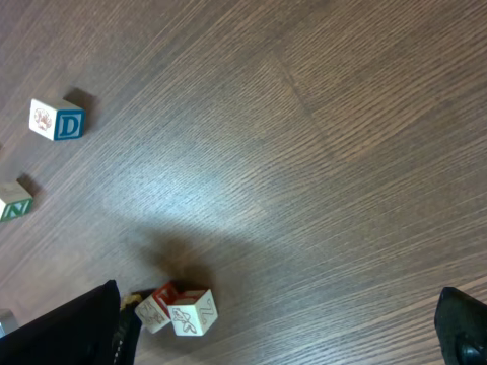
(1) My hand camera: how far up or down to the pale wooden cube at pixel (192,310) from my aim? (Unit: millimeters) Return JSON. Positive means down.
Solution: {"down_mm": 153}
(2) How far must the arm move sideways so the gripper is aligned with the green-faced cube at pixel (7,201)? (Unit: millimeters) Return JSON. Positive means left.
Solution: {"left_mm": 285}
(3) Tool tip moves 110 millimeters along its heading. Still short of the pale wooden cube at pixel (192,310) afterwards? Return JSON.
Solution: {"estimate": true}
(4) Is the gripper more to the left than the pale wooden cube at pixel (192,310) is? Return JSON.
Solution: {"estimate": false}
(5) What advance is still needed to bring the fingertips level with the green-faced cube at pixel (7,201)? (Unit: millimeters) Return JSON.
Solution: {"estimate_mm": 229}
